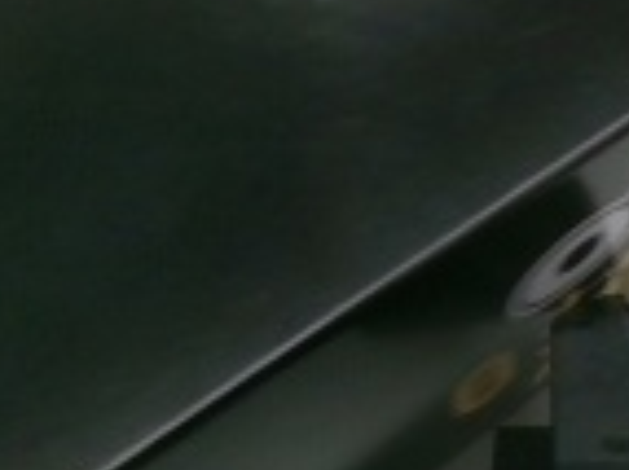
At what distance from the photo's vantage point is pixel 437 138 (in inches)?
3.11

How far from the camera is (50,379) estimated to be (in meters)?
0.086

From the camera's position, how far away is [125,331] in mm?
82

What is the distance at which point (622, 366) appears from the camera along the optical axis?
8.4cm

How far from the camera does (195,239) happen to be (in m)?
0.075

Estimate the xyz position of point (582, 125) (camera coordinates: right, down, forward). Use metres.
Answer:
(0.023, -0.010, 0.081)

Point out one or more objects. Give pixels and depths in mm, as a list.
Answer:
- black Oreo box (261, 164): 76 mm

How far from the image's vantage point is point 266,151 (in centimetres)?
7.7

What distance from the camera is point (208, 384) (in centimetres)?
8.1

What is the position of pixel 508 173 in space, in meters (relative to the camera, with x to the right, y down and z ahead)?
(0.017, -0.006, 0.085)

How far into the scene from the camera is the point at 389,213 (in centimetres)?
7.5
